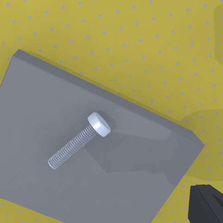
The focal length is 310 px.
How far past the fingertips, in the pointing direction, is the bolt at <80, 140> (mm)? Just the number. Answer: 77
